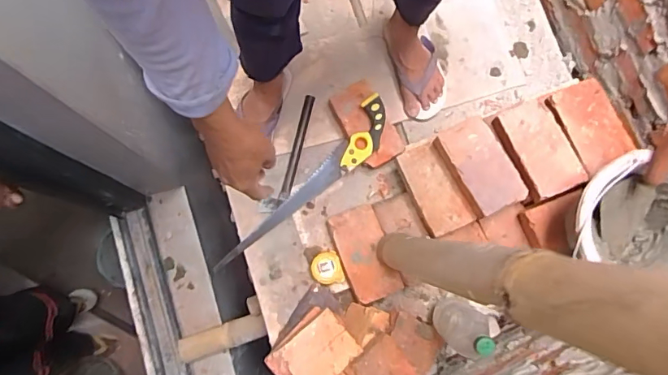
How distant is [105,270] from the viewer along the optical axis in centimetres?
161.4

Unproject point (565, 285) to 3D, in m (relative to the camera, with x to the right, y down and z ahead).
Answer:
(0.171, 0.073, 0.343)

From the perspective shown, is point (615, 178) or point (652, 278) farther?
point (615, 178)

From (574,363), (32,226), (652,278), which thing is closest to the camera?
(652,278)

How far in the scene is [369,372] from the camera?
2.624 feet

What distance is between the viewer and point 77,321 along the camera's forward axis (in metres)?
1.633

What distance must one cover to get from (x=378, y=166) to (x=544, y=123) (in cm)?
34.1

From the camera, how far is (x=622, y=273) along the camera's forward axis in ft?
1.014

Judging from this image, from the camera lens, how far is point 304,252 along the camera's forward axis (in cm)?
97.8

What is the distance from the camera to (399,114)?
1067 mm

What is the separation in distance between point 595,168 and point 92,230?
6.294 ft

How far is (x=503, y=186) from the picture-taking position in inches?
34.25

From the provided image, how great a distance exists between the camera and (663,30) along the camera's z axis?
2.705 feet

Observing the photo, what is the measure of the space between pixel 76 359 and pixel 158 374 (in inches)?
30.15

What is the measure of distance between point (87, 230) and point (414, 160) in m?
1.619

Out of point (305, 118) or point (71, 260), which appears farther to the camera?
point (71, 260)

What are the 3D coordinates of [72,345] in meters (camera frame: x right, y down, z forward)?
(-0.898, 0.543, 1.587)

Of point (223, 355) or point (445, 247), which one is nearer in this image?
point (445, 247)

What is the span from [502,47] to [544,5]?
145 mm

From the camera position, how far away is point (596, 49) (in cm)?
99.1

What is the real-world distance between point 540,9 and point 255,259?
0.881 meters

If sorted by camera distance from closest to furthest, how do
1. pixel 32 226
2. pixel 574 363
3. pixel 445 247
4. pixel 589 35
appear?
pixel 445 247 → pixel 574 363 → pixel 589 35 → pixel 32 226

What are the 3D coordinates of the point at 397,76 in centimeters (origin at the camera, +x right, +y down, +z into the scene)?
(14.7, -25.6, 106.5)
